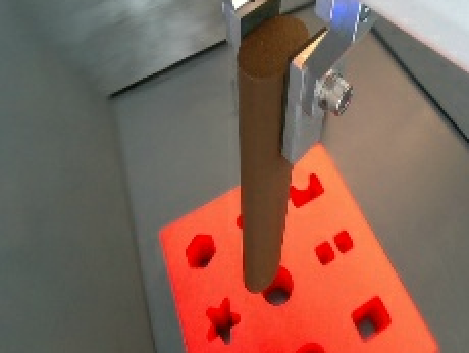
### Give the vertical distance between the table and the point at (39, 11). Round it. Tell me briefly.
It's 11 cm up.

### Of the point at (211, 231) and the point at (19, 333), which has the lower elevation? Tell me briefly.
It's the point at (211, 231).

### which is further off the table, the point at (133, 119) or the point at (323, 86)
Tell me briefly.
The point at (323, 86) is higher.

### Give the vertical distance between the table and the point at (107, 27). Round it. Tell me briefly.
Its height is 7 cm.

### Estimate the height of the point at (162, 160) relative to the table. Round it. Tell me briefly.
It's 0 cm up.

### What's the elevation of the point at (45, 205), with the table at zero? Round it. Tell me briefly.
It's 9 cm up.

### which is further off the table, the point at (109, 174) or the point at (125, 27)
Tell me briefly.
The point at (125, 27) is higher.

